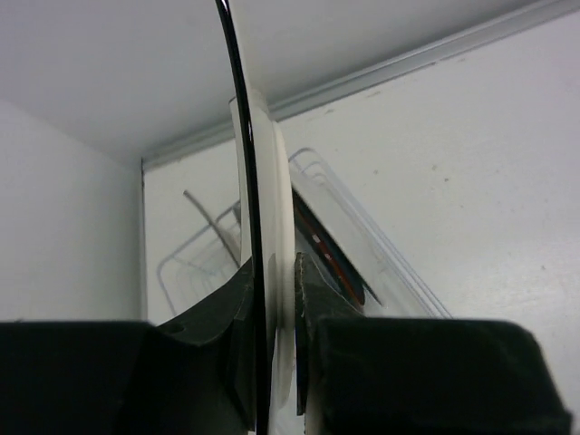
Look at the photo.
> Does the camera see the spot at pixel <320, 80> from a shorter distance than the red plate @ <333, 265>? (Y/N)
N
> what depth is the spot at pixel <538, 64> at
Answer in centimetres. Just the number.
53.4
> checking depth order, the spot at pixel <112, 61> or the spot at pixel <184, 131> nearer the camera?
spot at pixel <112, 61>
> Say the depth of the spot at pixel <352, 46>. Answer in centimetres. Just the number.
62.1
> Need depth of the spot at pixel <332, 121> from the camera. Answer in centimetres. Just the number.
63.3
